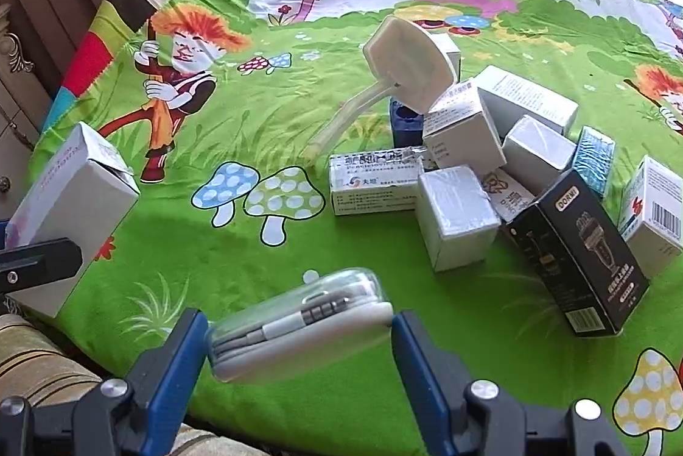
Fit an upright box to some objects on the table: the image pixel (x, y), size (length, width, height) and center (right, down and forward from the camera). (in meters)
1. black box: [567, 235]; [0.083, 0.043, 0.059]; [0.131, 0.021, 0.175] m

